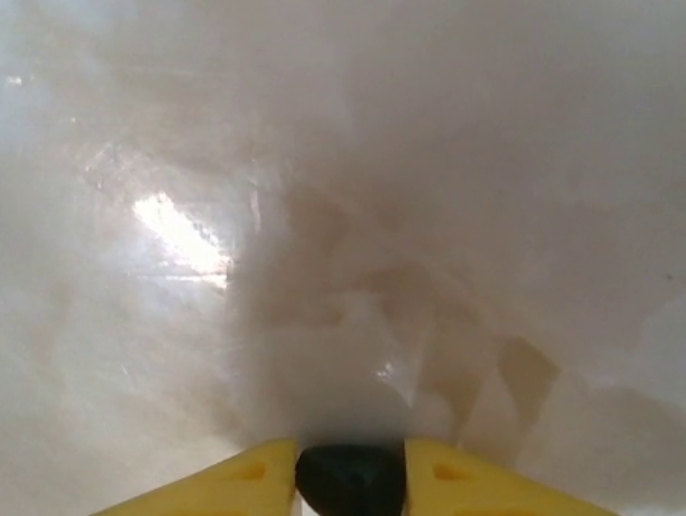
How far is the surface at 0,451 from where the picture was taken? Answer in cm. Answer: 10.4
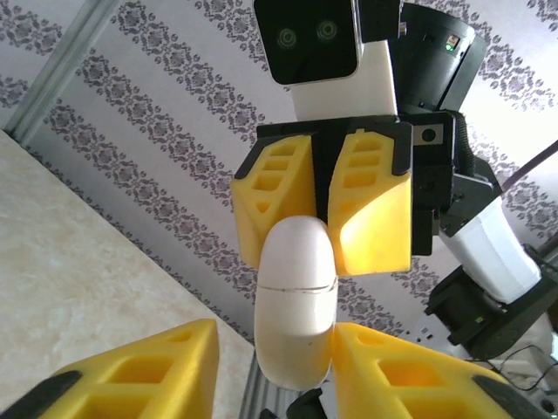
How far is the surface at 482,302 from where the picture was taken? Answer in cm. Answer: 41.4
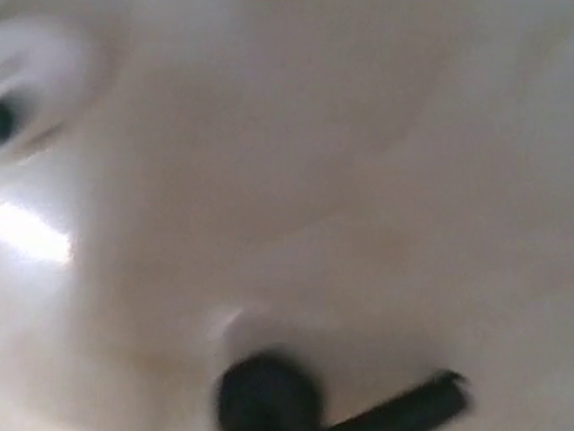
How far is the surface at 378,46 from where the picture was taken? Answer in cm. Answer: 7.4
